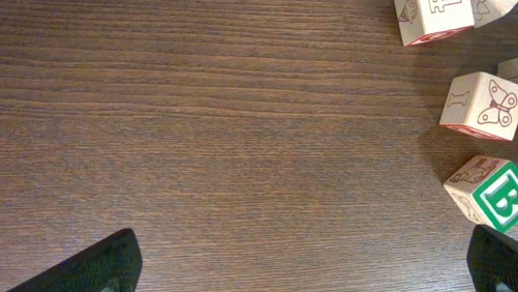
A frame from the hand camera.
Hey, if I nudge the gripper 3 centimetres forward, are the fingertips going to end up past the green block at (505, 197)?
No.
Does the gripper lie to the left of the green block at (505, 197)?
Yes.
